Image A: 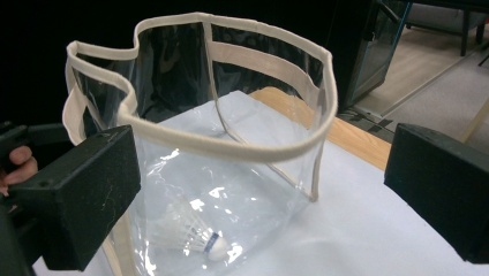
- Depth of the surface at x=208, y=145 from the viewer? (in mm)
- The surface at x=208, y=145 lies at roughly 125 mm from the camera.
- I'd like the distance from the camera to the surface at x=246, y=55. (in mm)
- The surface at x=246, y=55 lies at roughly 325 mm from the camera.
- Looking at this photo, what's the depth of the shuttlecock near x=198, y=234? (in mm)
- The camera sees the shuttlecock near x=198, y=234 at a depth of 308 mm.
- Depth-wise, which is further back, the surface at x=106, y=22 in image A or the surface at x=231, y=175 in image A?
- Between the surface at x=106, y=22 in image A and the surface at x=231, y=175 in image A, the object deeper in the scene is the surface at x=106, y=22 in image A.
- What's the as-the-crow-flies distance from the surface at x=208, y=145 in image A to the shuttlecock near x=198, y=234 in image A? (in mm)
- The real-world distance between the surface at x=208, y=145 in image A and the shuttlecock near x=198, y=234 in image A is approximately 219 mm.
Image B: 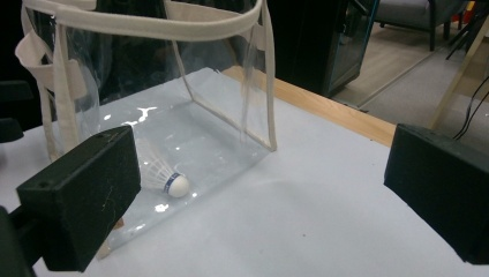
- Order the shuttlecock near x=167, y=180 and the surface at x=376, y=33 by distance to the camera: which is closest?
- Of the shuttlecock near x=167, y=180 and the surface at x=376, y=33, the one in front from the camera's view is the shuttlecock near x=167, y=180.
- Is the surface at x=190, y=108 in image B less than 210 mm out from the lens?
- no
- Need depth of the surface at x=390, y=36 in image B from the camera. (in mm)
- The camera sees the surface at x=390, y=36 in image B at a depth of 3182 mm.
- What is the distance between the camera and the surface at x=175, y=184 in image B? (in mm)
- The camera sees the surface at x=175, y=184 in image B at a depth of 313 mm.
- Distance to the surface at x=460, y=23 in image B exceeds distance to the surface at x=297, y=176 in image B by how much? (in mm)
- The surface at x=460, y=23 in image B is farther from the camera than the surface at x=297, y=176 in image B by 2821 mm.
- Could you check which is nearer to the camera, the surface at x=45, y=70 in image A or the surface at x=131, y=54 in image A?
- Between the surface at x=45, y=70 in image A and the surface at x=131, y=54 in image A, the one more in the foreground is the surface at x=131, y=54 in image A.
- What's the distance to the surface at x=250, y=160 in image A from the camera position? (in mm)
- The distance between the lens and the surface at x=250, y=160 in image A is 125 mm.
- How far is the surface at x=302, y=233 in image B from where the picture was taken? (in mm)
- The distance between the lens and the surface at x=302, y=233 in image B is 262 mm.
